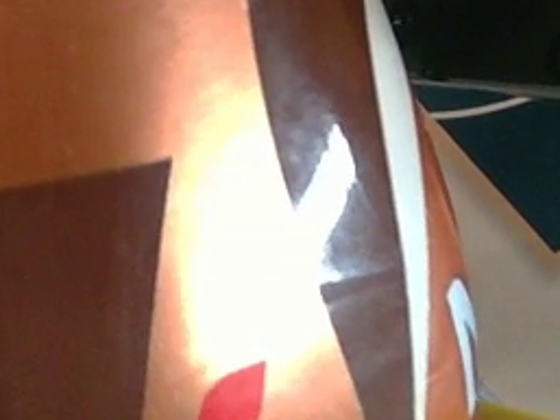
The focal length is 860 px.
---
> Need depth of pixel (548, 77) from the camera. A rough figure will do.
~10cm
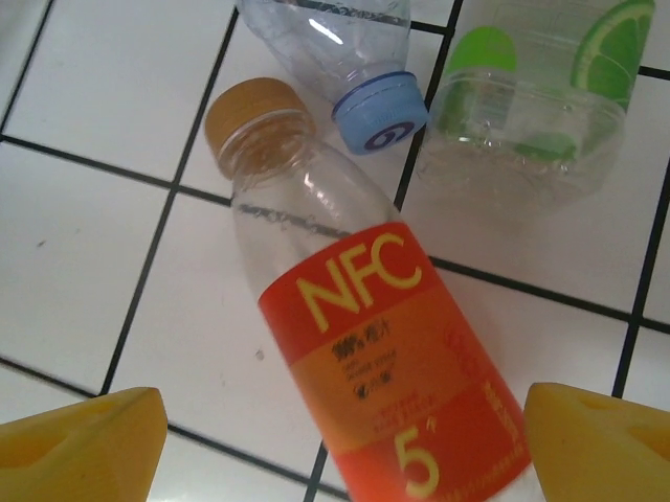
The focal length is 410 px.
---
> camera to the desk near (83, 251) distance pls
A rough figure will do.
~19cm
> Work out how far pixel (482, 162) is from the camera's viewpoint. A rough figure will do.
~13cm
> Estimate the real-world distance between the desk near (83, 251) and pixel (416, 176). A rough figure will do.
~16cm
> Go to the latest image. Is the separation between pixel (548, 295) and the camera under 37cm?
Yes
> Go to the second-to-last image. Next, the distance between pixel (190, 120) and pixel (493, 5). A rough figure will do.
~7cm
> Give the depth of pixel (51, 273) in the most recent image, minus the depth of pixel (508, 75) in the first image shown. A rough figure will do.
8cm
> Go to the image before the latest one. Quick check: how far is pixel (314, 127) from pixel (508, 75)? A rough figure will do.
~6cm
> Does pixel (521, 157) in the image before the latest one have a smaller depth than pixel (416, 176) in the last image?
No
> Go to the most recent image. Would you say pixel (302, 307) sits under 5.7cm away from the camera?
No
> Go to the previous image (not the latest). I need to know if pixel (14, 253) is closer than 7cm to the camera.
Yes
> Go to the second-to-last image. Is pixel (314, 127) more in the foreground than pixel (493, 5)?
Yes
